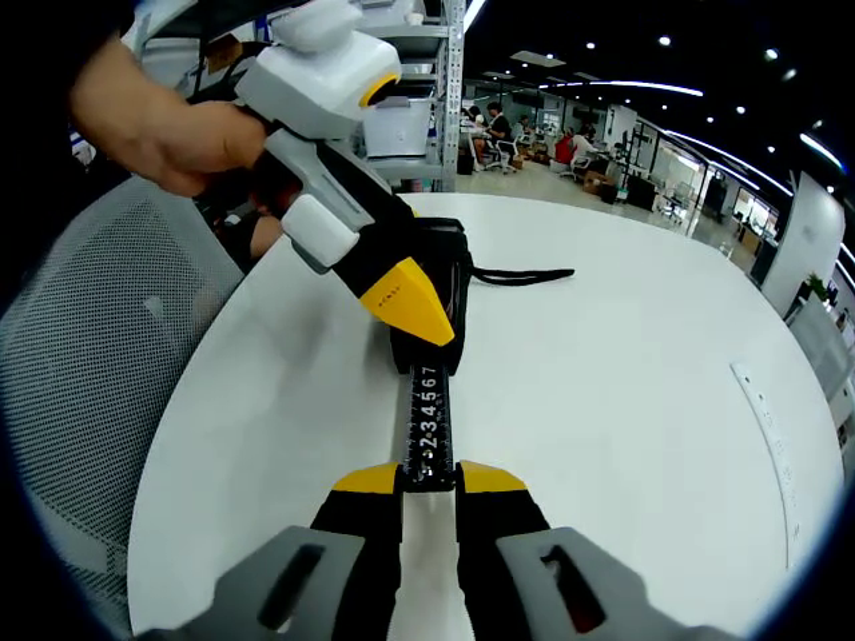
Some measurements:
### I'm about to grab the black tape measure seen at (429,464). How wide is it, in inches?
0.7 in

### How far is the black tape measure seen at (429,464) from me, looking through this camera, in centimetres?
11.3 cm

